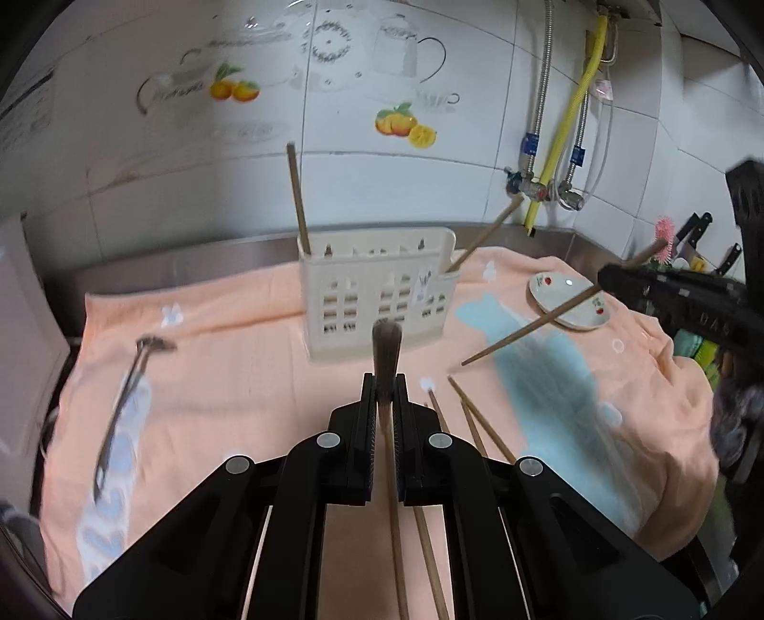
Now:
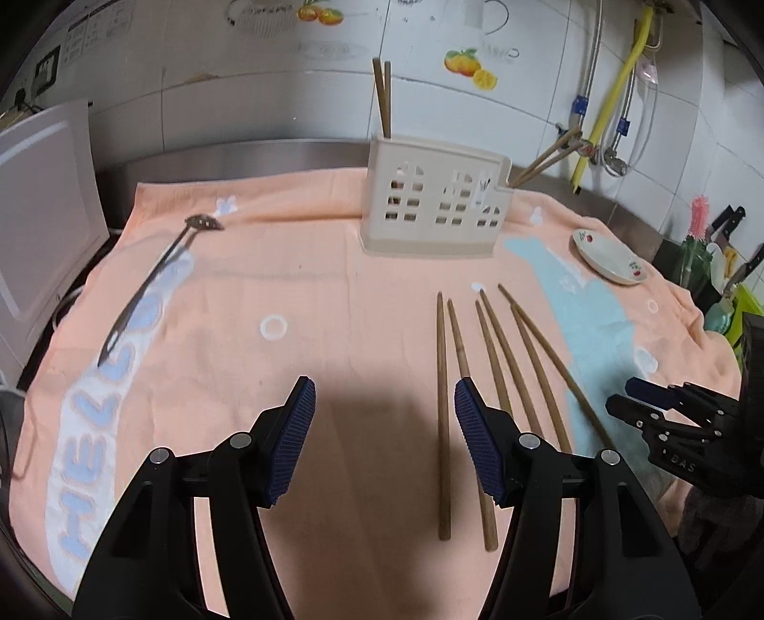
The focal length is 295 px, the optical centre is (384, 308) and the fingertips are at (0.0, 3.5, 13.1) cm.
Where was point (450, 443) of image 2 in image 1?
[403, 555]
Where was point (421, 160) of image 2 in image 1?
[351, 272]
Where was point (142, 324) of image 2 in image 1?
[122, 467]
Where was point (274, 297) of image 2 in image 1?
[230, 430]
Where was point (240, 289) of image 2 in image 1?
[198, 427]
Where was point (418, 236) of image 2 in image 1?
[360, 341]
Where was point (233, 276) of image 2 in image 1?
[190, 410]
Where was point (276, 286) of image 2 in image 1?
[230, 419]
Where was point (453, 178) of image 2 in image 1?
[389, 281]
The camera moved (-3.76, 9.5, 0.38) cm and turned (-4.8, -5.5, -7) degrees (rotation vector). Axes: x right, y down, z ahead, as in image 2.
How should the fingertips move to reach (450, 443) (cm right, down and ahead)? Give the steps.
In image 1: (403, 555)
Lens distortion: too large to triangulate
Depth by eye: about 18.9 cm
Right of the camera: about 4.7 cm
Down from the camera: about 9.6 cm
Offset = (right, down, depth) - fingertips = (4.7, 9.6, 18.9) - (0.0, 3.5, 13.1) = (4.7, 6.1, 5.8) cm
Between the fingers? no
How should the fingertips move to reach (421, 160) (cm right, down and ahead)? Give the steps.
In image 1: (351, 272)
Lens distortion: too large to triangulate
Depth by eye: about 28.3 cm
Right of the camera: about 3.9 cm
Down from the camera: about -15.7 cm
Offset = (right, down, depth) - fingertips = (3.9, -15.7, 28.3) - (0.0, 3.5, 13.1) = (3.9, -19.2, 15.2) cm
Between the fingers? no
